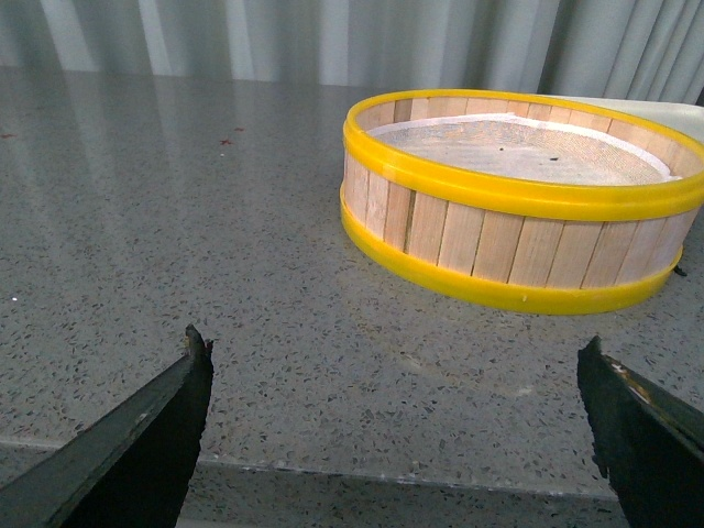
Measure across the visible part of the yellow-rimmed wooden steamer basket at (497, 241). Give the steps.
Actual span ≈ 18.8 cm
Edge pixels: (342, 185), (694, 219)
Span in pixels = √((694 - 342)² + (219 - 185)²) = 354 px
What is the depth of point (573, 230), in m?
0.196
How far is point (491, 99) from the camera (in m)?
0.374
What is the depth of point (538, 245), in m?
0.201
